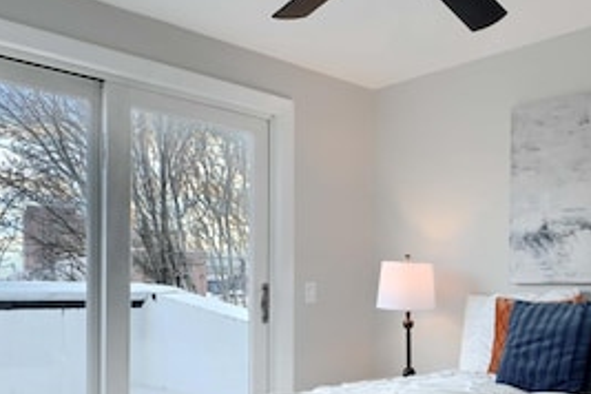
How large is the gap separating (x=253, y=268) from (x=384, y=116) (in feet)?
4.37

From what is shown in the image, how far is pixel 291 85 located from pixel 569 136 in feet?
5.33

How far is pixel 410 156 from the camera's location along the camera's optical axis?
13.3ft

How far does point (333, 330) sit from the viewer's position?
3.93 m

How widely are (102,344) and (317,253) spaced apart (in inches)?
52.4

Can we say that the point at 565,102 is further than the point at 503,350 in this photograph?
Yes

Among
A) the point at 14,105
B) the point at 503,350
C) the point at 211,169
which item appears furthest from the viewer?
the point at 211,169

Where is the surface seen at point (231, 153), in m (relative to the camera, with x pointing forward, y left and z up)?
(3.80, 0.33, 0.22)

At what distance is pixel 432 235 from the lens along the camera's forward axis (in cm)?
384

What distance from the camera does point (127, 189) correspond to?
3.32m

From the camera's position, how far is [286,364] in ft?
12.2

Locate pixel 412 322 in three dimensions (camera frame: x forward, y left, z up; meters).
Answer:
(3.83, -0.72, -0.76)

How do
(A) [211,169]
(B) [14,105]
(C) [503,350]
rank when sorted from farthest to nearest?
(A) [211,169] → (B) [14,105] → (C) [503,350]

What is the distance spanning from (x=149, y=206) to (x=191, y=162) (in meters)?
0.35

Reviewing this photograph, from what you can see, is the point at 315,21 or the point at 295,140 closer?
the point at 315,21

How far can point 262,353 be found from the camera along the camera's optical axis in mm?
3747

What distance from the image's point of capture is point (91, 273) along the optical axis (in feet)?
10.5

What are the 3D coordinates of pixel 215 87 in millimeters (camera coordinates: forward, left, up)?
(3602, 385, 548)

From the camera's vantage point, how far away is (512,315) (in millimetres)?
2690

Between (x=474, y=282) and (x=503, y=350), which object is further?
(x=474, y=282)

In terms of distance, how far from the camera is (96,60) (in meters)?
3.22

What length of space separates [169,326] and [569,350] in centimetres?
202

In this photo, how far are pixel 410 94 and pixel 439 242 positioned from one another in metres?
0.96
